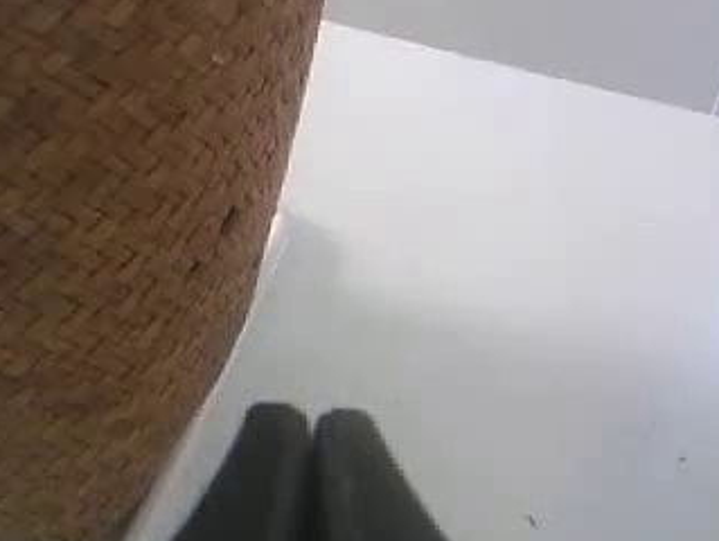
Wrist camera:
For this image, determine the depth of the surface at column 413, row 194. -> The depth of the surface at column 413, row 194 is 57.4 cm.
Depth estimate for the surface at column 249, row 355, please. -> The surface at column 249, row 355 lies at roughly 43.7 cm from the camera.
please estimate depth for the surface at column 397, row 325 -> Looking through the camera, the surface at column 397, row 325 is about 47.6 cm away.
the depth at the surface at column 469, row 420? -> From the viewpoint of this photo, the surface at column 469, row 420 is 43.4 cm away.
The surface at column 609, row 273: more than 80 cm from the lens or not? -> No.
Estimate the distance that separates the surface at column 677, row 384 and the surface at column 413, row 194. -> The surface at column 677, row 384 and the surface at column 413, row 194 are 16.4 cm apart.
